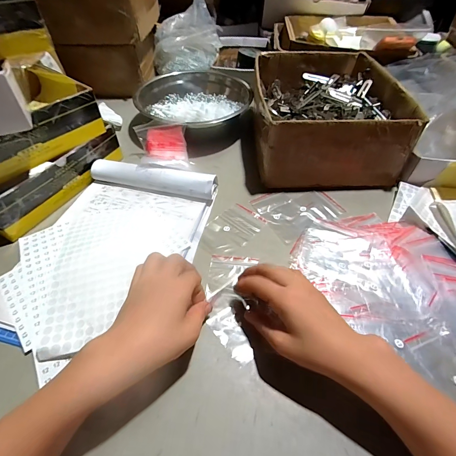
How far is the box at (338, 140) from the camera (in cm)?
58.9
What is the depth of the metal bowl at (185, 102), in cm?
64.5
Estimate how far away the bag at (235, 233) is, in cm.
46.0
